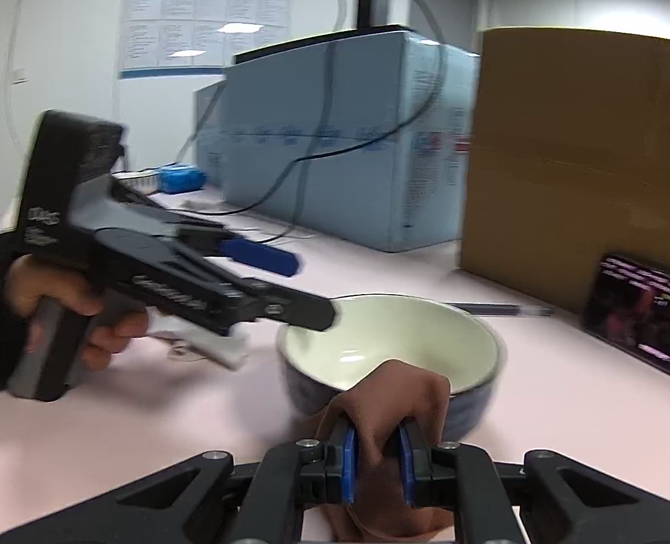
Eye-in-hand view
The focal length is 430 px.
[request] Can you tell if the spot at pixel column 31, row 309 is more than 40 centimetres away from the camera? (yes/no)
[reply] No
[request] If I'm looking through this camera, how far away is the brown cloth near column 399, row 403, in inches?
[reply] 4.8 inches
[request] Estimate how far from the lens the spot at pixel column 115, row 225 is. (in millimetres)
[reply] 209 millimetres
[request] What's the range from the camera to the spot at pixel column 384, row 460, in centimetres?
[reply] 11.0 centimetres
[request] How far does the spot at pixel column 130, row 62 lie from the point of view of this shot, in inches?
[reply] 84.2 inches
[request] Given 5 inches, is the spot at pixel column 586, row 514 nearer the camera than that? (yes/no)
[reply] Yes
